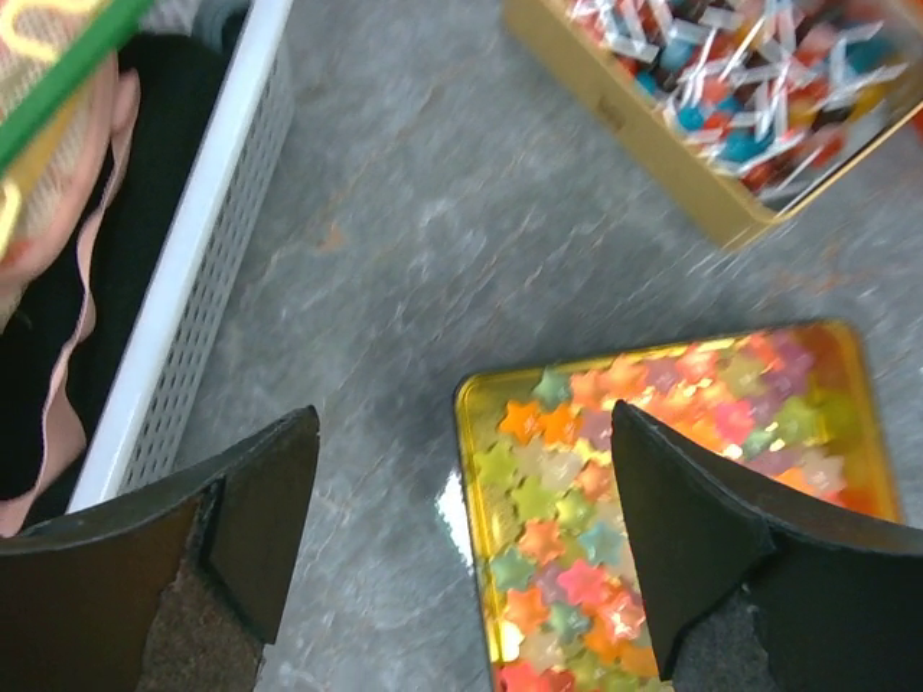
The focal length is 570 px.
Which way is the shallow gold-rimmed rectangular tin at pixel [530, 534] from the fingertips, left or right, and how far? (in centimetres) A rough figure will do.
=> 3 centimetres right
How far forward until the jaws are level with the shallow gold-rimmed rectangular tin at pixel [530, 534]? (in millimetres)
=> About 24 millimetres
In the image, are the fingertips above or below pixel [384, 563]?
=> Above
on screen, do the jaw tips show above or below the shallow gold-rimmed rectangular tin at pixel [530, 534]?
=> Above
